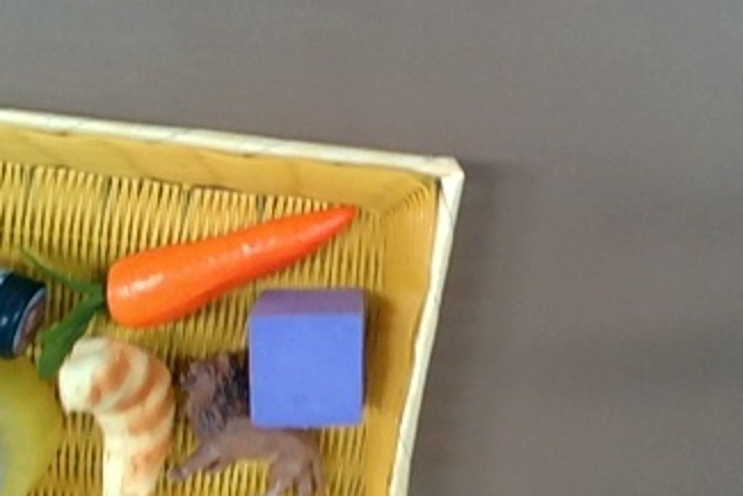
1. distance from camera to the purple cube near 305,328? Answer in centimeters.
The camera is 46.5 centimeters from the purple cube near 305,328.
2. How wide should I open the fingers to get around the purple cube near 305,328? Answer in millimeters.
About 59 millimeters across.
